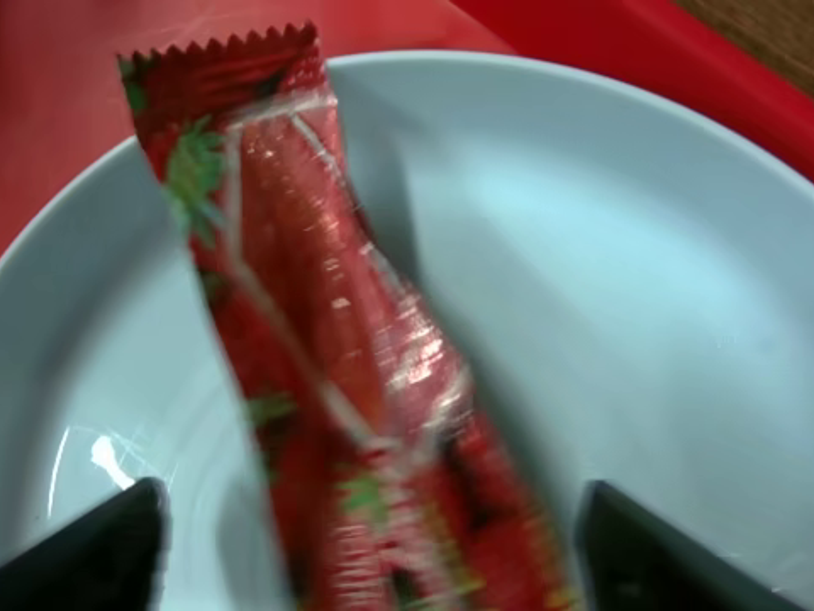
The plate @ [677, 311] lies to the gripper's right.
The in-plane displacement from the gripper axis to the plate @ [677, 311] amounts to 52mm to the right and 31mm up.
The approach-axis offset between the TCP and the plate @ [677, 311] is 13mm.
